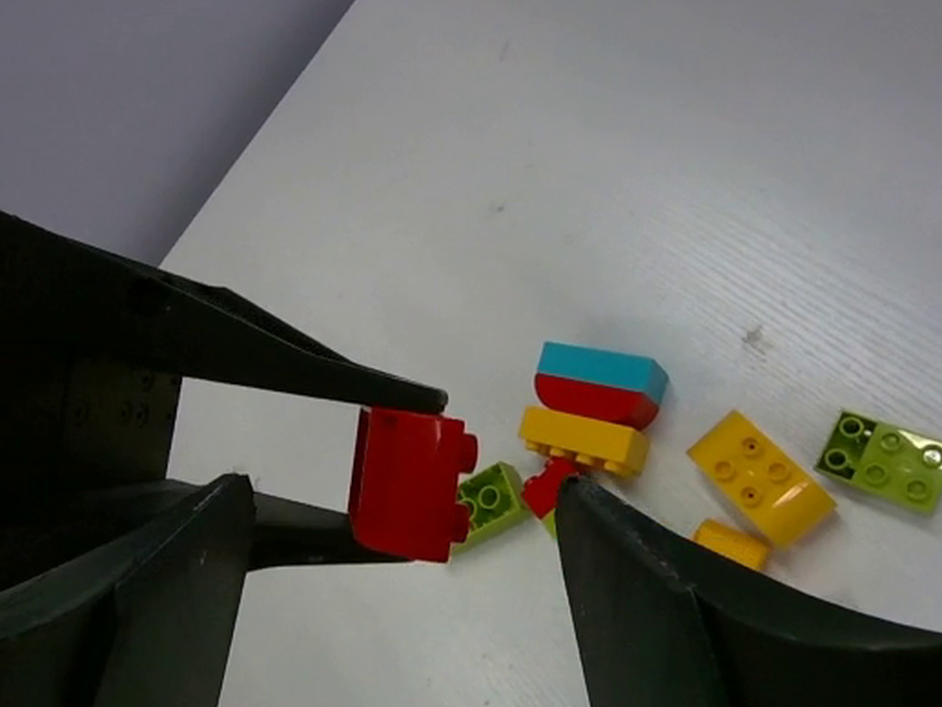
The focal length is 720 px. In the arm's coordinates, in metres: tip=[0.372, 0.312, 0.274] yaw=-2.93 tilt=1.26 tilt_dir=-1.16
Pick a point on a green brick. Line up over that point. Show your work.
Green brick: pixel (884, 460)
Where the gripper would land: (428, 498)
Gap right in the picture ≈ 0.093 m
Gap up in the picture ≈ 0.047 m
Picture right, in the arm's axes = (cos(yaw), sin(yaw)) = (cos(-2.93), sin(-2.93)) = (-0.978, -0.210)
Picture up, in the arm's axes = (-sin(yaw), cos(yaw)) = (0.210, -0.978)
Move = gap right × picture right + gap up × picture up = 0.093 × (-0.978, -0.210) + 0.047 × (0.210, -0.978) = (-0.081, -0.065) m
Goal = tip + move = (0.372, 0.312) + (-0.081, -0.065) = (0.291, 0.247) m
Distance to move = √((-0.081)² + (-0.065)²) = 0.104 m
Lined up before moving (within 0.02 m)? 0.104 ≥ 0.02, so no
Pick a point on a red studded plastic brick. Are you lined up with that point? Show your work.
Red studded plastic brick: pixel (414, 456)
Where the gripper would land: (428, 498)
Gap right in the picture ≈ -0.002 m
Gap up in the picture ≈ 0.009 m
Picture right, in the arm's axes = (cos(yaw), sin(yaw)) = (cos(-2.93), sin(-2.93)) = (-0.978, -0.210)
Picture up, in the arm's axes = (-sin(yaw), cos(yaw)) = (0.210, -0.978)
Move = gap right × picture right + gap up × picture up = -0.002 × (-0.978, -0.210) + 0.009 × (0.210, -0.978) = (0.004, -0.008) m
Goal = tip + move = (0.372, 0.312) + (0.004, -0.008) = (0.376, 0.304) m
Distance to move = √(0.004² + (-0.008)²) = 0.009 m
Lined up (within 0.02 m)? 0.009 < 0.02, so yes
